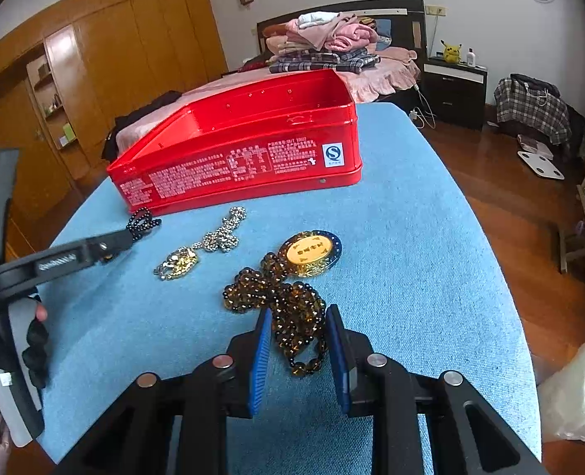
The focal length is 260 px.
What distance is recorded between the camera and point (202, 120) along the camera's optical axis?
37.5 cm

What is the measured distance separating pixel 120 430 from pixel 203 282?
120 mm

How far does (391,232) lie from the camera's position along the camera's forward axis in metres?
0.16

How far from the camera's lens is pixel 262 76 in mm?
1329

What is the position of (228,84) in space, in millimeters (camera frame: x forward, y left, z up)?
(1388, 415, 980)

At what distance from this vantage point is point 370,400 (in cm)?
5.8

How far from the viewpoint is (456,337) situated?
3.83 inches

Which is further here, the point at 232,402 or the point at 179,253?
the point at 179,253

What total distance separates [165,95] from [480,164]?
2.14 meters

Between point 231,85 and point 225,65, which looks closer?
point 231,85

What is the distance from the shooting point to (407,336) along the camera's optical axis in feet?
0.35

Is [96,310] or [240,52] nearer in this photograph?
[96,310]

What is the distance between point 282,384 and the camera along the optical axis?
0.337ft

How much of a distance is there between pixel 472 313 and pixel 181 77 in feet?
12.01

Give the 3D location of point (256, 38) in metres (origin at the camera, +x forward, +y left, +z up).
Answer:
(2.429, 0.456, 2.467)

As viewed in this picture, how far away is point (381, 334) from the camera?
0.363ft

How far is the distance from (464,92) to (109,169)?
195.1 centimetres
